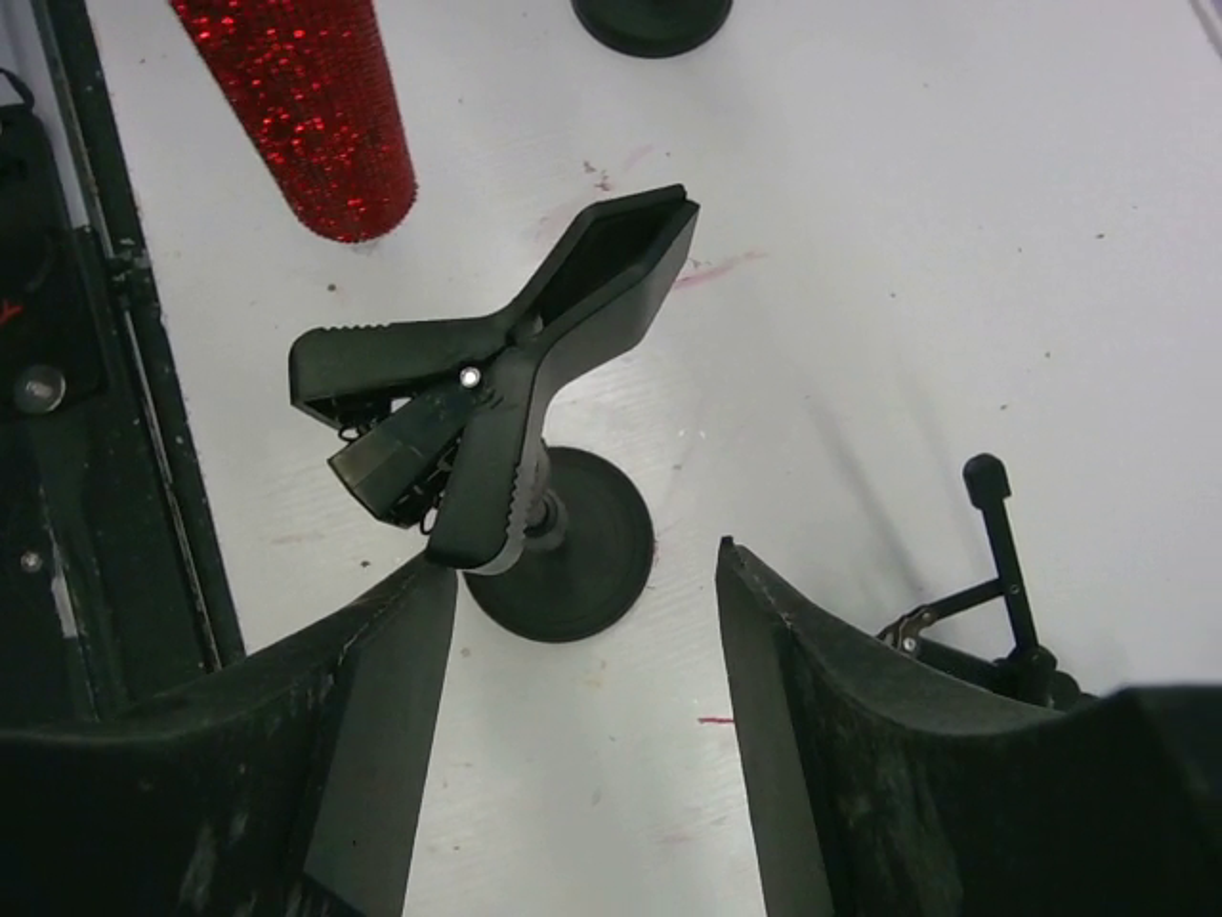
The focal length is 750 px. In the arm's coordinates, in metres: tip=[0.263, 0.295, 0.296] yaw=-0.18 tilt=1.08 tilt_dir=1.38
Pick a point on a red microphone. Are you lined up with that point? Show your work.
Red microphone: at (298, 67)
Spot straight below the gripper: (594, 601)
Gap right in the image ≈ -0.057 m
Gap up in the image ≈ 0.097 m
Image right, in the arm's axes = (cos(yaw), sin(yaw)) = (cos(-0.18), sin(-0.18)) = (0.984, -0.179)
Image up, in the arm's axes = (-sin(yaw), cos(yaw)) = (0.179, 0.984)
Move = gap right · image right + gap up · image up = -0.057 · (0.984, -0.179) + 0.097 · (0.179, 0.984) = (-0.039, 0.106) m
Goal = tip + move = (0.263, 0.295) + (-0.039, 0.106) = (0.224, 0.401) m
Distance to move = √((-0.039)² + 0.106²) = 0.113 m
Lined up (within 0.02 m)? 0.113 ≥ 0.02, so no
